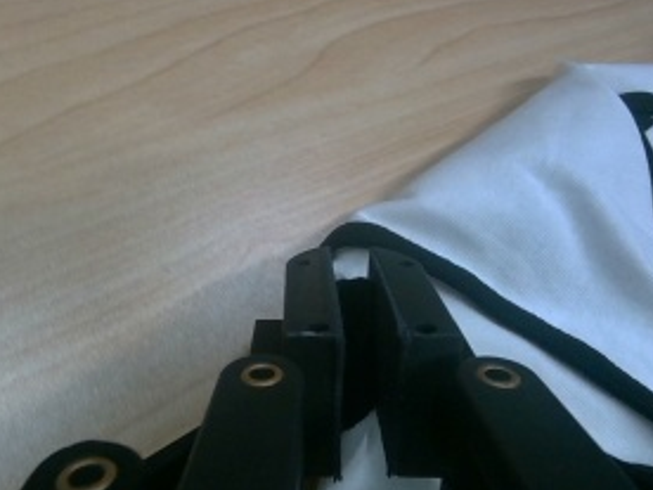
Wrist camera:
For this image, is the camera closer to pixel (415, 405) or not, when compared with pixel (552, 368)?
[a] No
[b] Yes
b
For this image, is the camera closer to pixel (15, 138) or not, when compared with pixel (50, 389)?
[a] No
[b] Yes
a
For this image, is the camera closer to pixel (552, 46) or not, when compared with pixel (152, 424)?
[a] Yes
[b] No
b
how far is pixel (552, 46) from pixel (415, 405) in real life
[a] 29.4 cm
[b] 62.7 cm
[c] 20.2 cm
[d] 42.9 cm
c
